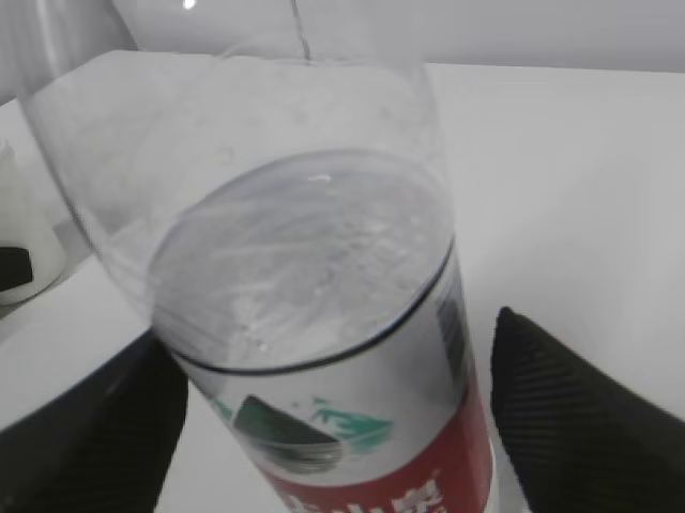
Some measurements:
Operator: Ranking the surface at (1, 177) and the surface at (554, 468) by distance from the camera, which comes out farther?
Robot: surface at (1, 177)
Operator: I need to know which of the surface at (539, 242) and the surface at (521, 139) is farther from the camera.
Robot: surface at (521, 139)
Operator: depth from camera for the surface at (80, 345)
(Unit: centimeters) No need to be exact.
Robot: 30
